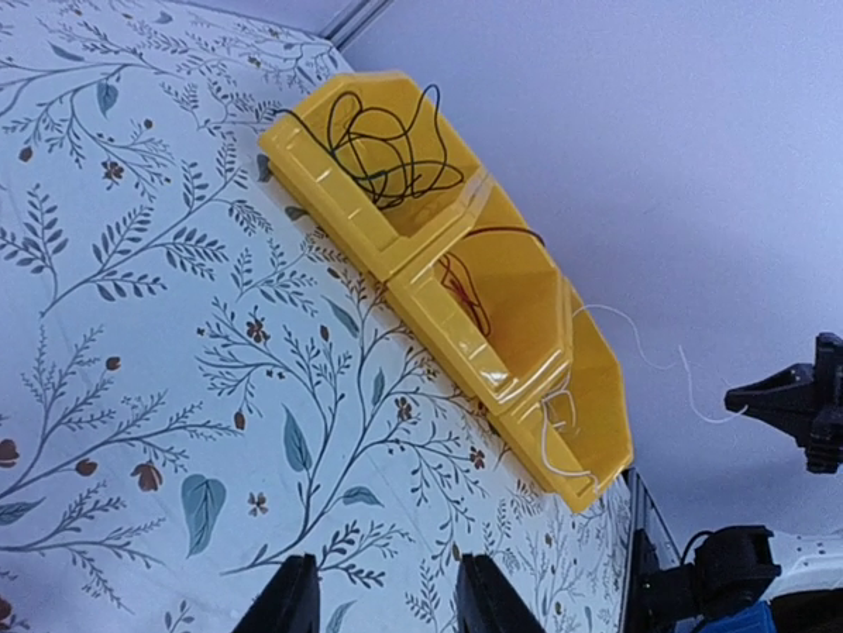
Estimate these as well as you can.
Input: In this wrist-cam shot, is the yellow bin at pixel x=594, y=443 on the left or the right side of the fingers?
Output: Right.
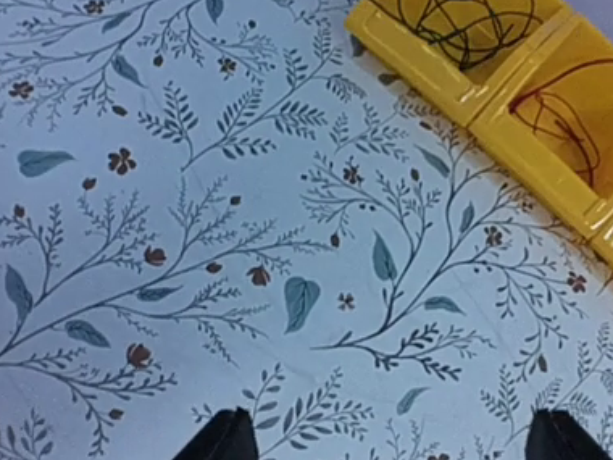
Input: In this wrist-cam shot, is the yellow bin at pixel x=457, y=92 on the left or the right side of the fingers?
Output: Right.
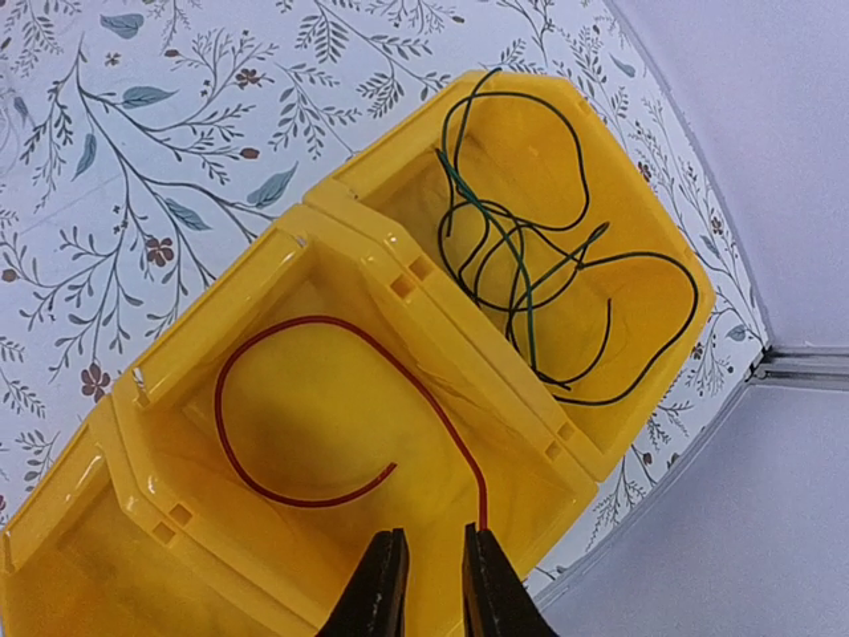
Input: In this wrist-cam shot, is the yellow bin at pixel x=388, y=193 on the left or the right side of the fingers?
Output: Left.
